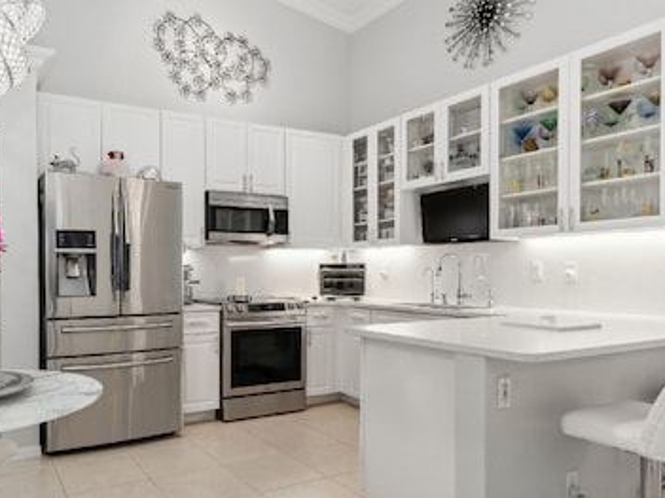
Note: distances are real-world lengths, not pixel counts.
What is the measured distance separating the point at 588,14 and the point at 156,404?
4011 millimetres

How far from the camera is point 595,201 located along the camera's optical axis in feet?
12.1

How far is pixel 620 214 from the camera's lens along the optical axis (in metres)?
3.54

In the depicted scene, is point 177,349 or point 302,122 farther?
point 302,122

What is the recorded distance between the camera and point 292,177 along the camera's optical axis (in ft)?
17.0

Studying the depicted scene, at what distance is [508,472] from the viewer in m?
2.15

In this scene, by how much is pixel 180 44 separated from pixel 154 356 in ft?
9.34

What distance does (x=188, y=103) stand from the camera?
491 cm

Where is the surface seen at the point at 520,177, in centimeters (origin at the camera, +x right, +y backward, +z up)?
(127, -413, 49)

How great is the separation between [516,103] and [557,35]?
0.55 meters

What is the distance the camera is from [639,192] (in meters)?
3.53

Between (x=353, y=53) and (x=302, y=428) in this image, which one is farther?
(x=353, y=53)

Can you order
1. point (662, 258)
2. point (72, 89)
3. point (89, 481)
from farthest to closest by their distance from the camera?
point (72, 89)
point (662, 258)
point (89, 481)

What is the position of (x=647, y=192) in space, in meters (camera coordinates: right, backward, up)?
(1.76, -3.48, 0.31)

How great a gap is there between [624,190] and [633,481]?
68.8 inches

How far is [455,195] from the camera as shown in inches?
180

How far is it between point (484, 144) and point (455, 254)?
989 millimetres

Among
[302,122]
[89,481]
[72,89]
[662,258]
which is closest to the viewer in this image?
[89,481]

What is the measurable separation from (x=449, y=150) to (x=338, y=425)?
92.3 inches

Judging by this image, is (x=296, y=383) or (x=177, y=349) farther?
(x=296, y=383)

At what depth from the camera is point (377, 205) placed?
16.9 feet

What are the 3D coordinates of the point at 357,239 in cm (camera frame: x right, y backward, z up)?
(20, -535, 8)

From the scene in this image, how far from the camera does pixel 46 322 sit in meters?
3.41
